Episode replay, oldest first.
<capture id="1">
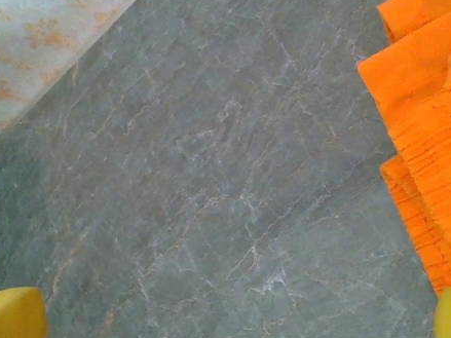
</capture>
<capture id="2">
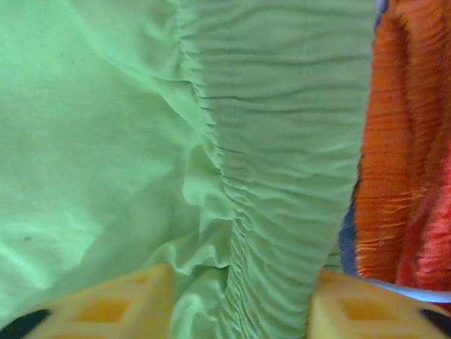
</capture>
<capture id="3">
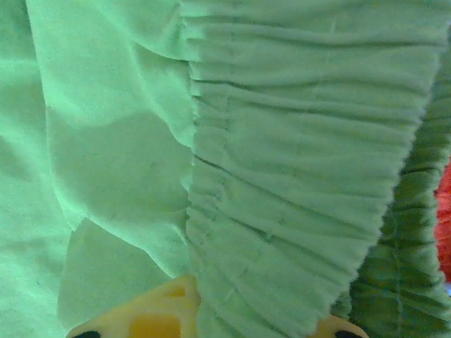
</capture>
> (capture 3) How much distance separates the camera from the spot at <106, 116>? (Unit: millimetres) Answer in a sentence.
Its depth is about 106 mm.
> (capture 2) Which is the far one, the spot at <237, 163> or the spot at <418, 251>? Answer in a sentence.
My answer is the spot at <418, 251>.
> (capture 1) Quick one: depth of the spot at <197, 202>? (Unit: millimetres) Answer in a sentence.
That's 371 mm.
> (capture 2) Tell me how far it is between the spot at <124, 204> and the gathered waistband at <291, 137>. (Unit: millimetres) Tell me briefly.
roughly 90 mm
